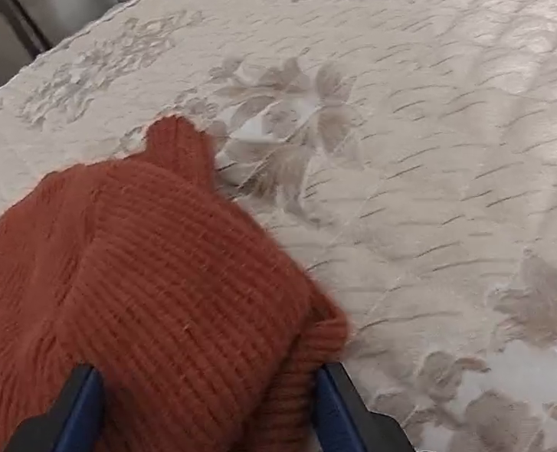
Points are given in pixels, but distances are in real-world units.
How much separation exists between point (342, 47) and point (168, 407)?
20.3 cm

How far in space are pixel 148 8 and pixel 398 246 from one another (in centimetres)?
47.1

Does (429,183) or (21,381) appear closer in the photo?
(21,381)

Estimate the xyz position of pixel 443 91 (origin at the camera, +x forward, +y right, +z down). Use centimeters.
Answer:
(18.4, 7.0, -5.6)

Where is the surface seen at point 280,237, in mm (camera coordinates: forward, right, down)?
(170, 1, 4)

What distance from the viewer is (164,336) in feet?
0.38

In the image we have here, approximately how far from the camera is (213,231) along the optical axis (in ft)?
0.46

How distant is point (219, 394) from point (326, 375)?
2.6 cm

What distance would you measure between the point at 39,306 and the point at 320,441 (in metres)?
0.11

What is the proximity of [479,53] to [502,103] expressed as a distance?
0.04 meters

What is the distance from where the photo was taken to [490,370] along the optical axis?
108 millimetres

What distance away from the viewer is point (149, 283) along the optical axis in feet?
0.42

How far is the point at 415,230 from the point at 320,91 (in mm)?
100

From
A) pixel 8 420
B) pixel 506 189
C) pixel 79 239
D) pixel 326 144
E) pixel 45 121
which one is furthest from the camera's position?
pixel 45 121

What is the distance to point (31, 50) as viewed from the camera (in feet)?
2.49

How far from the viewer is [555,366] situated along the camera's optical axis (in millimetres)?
101

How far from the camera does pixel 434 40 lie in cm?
20.9

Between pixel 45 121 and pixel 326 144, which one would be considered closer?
pixel 326 144

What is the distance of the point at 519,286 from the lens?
0.392ft

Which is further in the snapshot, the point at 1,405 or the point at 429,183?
the point at 429,183

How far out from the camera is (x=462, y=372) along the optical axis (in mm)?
112

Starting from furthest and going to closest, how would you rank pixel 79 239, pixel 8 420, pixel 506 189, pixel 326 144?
pixel 326 144
pixel 79 239
pixel 506 189
pixel 8 420

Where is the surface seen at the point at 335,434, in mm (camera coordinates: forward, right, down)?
(96, 14, 45)
